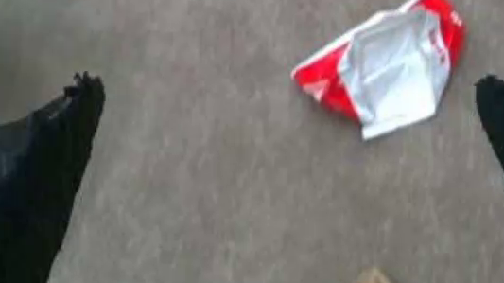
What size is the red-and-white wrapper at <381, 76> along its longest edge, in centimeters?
13.3 cm
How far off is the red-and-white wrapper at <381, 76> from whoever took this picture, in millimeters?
417 mm
